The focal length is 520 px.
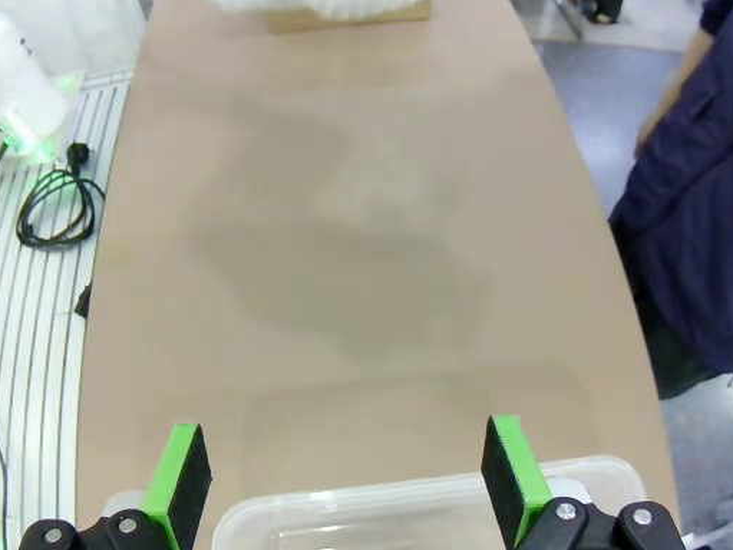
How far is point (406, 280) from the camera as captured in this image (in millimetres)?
536

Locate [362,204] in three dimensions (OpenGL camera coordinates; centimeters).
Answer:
(-0.4, 7.8, -57.9)

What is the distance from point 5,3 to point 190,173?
65.22 inches

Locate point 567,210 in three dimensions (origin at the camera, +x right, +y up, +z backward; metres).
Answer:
(0.234, 0.075, -0.577)

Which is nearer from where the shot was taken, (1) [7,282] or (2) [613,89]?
(1) [7,282]

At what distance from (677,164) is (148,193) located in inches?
25.67

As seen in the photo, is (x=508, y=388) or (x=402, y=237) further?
(x=402, y=237)

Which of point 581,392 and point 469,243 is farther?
point 469,243

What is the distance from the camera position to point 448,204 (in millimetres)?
579

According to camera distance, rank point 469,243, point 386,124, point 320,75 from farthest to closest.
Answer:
point 320,75
point 386,124
point 469,243

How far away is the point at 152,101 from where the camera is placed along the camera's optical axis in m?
0.67

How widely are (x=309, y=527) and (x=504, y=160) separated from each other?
0.46m

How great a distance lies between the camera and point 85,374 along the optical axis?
1.605 ft

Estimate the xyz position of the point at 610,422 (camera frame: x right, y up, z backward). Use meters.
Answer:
(0.243, -0.144, -0.467)

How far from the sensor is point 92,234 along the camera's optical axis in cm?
72.1

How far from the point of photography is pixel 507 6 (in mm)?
759

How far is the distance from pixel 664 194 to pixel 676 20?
2.44 metres

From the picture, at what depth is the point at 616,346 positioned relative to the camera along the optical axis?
502 mm

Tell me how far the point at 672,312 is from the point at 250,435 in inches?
21.82

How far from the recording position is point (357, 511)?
40.8 cm

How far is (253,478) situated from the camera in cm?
44.6

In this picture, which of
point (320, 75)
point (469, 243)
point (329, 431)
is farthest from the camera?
point (320, 75)

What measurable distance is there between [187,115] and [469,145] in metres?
0.37
